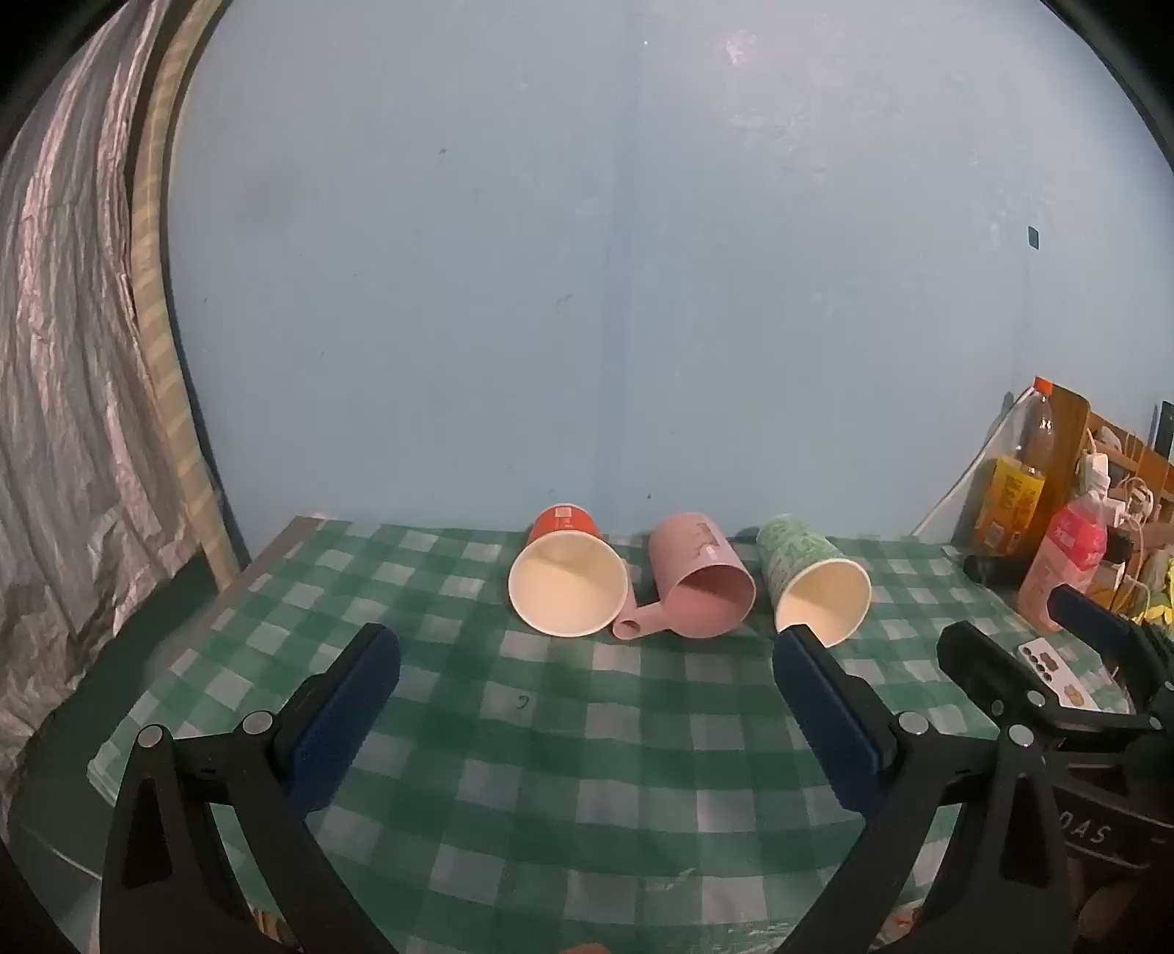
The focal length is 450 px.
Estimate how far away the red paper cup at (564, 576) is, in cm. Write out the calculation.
Actual span ≈ 8.8 cm
Endpoints: (517, 614), (607, 543)
Span in the image = √((607 − 517)² + (614 − 543)²) = 115 px
Distance = focal length × actual span / span in the image = 450 × 8.8 / 115 = 34.4 cm
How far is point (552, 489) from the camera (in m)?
0.464
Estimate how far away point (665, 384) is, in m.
0.418
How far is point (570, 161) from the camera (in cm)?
32.3
